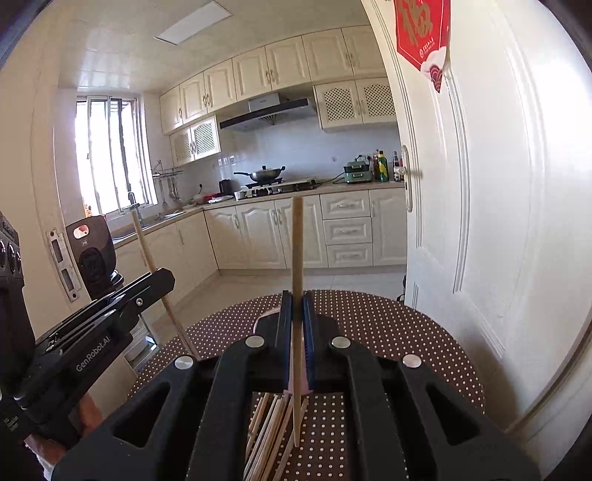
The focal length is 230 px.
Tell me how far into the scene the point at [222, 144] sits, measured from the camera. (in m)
From the lens, the point at [222, 144] is about 2.21 m away.
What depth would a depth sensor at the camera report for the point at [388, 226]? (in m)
The estimated depth of the point at [388, 226] from the camera is 1.74 m.
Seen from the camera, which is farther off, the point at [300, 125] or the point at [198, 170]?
In this photo, of the point at [300, 125] and the point at [198, 170], the more distant one is the point at [198, 170].
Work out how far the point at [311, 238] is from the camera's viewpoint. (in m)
The point at [311, 238] lies at roughly 1.97 m from the camera.
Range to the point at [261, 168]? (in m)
The distance between the lens and the point at [261, 168] is 2.40 m.
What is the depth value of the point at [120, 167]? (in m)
The point at [120, 167] appears at a camera distance of 1.76 m.
